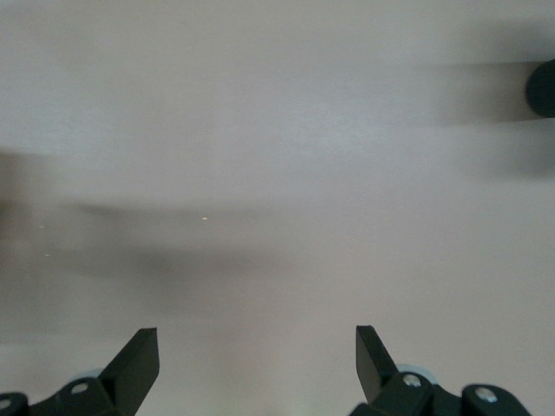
Check whether the distance from the camera to the point at (101, 103) exceeds 900 millimetres.
No.
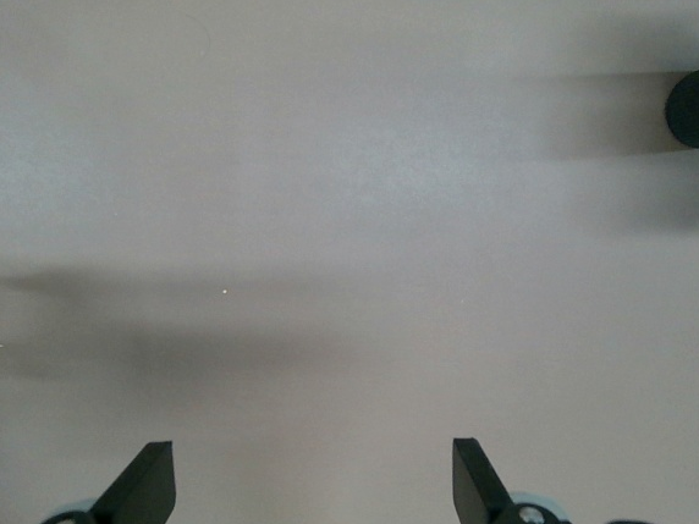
Check whether the distance from the camera to the point at (66, 244) exceeds 310 millimetres.
Yes.
